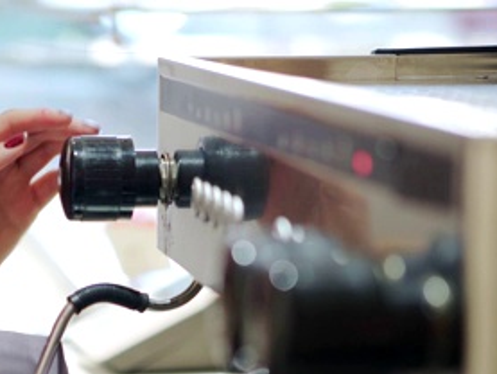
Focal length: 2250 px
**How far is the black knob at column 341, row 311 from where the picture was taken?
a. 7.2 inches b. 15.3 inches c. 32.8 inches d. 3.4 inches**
c

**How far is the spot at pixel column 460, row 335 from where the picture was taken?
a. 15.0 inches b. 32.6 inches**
b

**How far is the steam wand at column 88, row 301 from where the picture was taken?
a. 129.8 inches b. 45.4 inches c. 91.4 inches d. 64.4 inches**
b

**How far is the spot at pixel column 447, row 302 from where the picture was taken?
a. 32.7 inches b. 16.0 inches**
a

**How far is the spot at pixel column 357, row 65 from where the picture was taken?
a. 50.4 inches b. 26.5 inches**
a

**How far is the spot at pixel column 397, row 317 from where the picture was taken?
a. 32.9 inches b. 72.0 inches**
a

